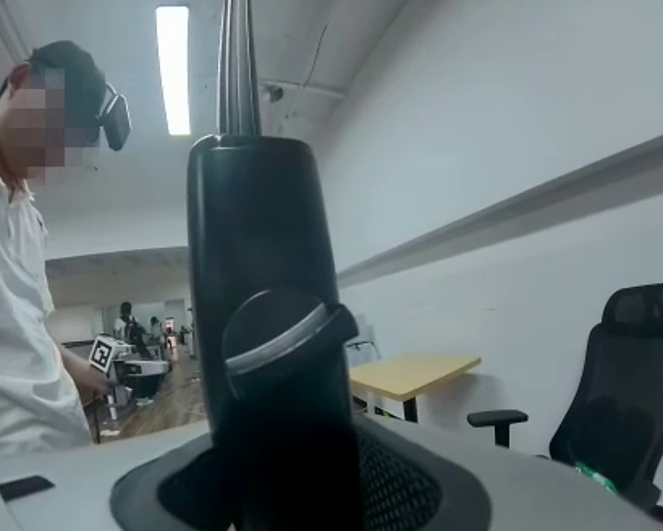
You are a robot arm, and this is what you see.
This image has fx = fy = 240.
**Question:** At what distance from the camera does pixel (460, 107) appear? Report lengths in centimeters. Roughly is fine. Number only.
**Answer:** 124

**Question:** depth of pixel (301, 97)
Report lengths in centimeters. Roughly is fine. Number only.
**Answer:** 218

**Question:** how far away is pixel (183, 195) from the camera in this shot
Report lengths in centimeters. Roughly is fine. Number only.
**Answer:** 297

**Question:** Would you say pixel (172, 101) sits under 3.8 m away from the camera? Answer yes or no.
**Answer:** Yes.

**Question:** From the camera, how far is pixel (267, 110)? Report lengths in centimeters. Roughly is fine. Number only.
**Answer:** 239

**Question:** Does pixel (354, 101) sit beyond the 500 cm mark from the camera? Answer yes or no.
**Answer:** No.

